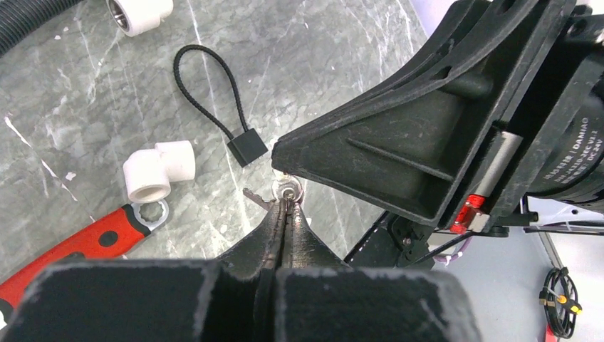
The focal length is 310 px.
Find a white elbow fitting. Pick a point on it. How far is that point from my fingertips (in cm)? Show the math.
Where the fingertips would meet: pixel (288, 209), depth ≈ 14.9 cm
White elbow fitting: pixel (156, 167), depth ≈ 26.0 cm
Forward = object depth - fingertip depth = 26.0 - 14.9 = 11.1 cm
Right of the fingertips ≈ -11.7 cm
Down from the fingertips ≈ -2.2 cm
Total distance = √(forward² + right² + down²) = √(11.1² + (-11.7)² + (-2.2)²) = 16.3 cm
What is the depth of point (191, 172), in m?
0.280
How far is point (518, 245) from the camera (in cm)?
65.9
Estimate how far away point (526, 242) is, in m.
0.680
